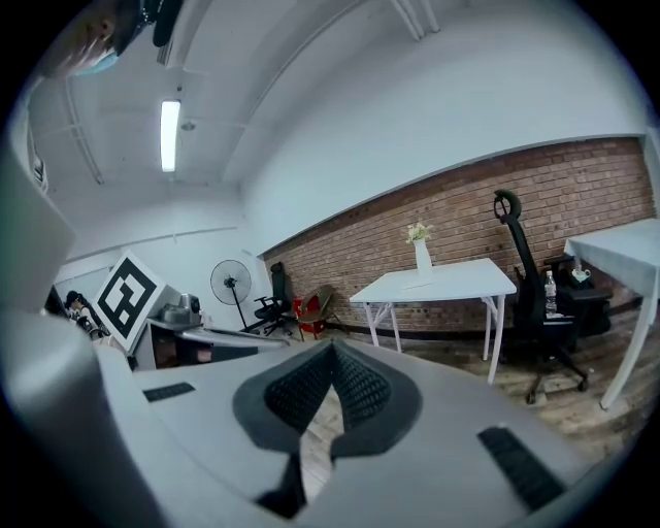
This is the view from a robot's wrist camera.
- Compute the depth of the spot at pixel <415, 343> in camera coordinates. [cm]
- Approximately 133.5 centimeters.
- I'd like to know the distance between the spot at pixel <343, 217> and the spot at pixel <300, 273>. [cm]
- Somewhere around 118.5 centimeters.
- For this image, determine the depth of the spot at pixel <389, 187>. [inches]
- The camera is 46.5 inches from the spot at pixel <389, 187>.
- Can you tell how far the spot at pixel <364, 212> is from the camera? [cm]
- Around 153.0 centimeters.
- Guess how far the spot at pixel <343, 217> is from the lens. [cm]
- Roughly 170.4 centimeters from the viewpoint.
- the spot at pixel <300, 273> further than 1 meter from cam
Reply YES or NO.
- YES
